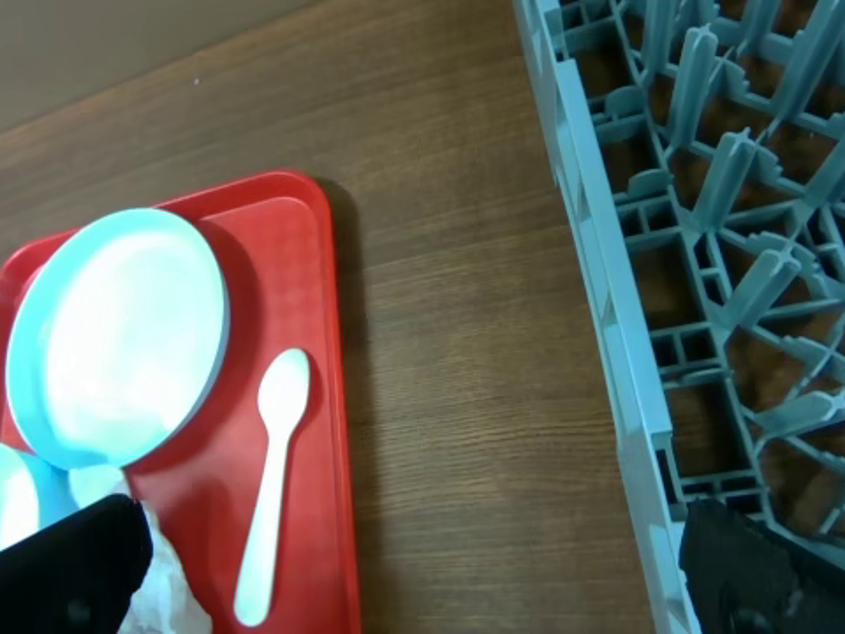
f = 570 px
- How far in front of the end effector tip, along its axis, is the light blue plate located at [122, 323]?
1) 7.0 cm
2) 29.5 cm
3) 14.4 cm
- 2
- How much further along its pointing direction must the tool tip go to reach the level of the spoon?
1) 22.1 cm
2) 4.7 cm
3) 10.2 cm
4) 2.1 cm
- 1
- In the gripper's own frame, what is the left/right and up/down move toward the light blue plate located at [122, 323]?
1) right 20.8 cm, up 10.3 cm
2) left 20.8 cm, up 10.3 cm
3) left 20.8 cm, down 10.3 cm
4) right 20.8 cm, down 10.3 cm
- 3
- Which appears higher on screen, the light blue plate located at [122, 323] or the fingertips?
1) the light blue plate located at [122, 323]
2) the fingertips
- 1
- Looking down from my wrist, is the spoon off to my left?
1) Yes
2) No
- 1
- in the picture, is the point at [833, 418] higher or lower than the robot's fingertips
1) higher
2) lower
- 1
